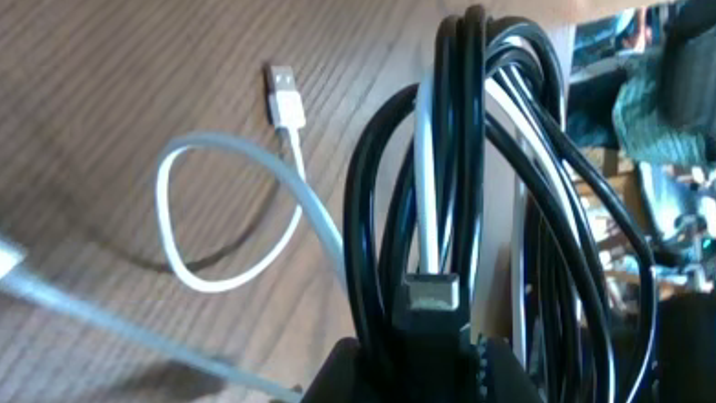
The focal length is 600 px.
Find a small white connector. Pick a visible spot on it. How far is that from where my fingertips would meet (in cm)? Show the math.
Where the fingertips would meet: pixel (419, 372), depth ≈ 9.5 cm
Small white connector: pixel (284, 103), depth ≈ 25.3 cm
Forward = object depth − fingertip depth = 25.3 − 9.5 = 15.8 cm
Right of the fingertips ≈ -5.9 cm
Down from the fingertips ≈ -5.9 cm
Straight-line distance = √(forward² + right² + down²) = √(15.8² + (-5.9)² + (-5.9)²) = 17.9 cm
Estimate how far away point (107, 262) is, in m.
0.17
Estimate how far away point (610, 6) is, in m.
0.83
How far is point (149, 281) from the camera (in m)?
0.19
